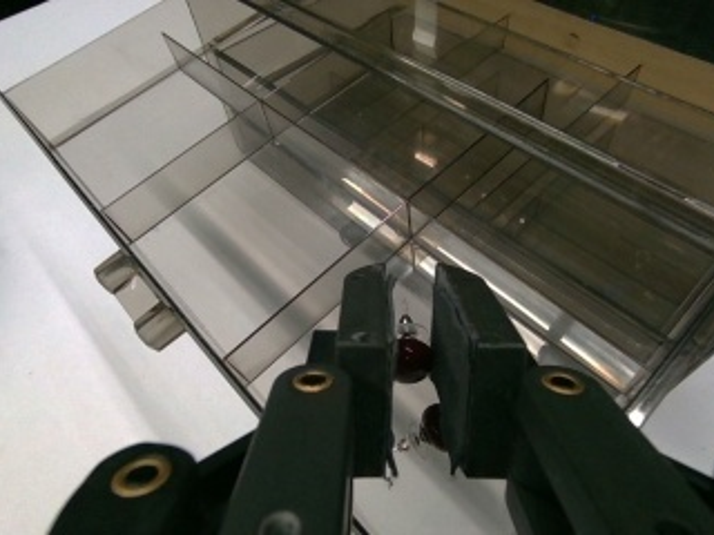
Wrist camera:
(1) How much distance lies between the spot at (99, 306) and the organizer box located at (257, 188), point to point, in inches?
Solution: It's about 3.9 inches.
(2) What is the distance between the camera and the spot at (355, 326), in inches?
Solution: About 3.2 inches.
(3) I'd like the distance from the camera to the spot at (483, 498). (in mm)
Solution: 169 millimetres, roughly.
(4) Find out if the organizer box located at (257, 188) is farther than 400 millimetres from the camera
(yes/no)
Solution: No
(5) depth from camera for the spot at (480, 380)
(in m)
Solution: Roughly 0.073 metres.
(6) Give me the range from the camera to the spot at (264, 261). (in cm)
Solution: It's roughly 23.8 centimetres from the lens.
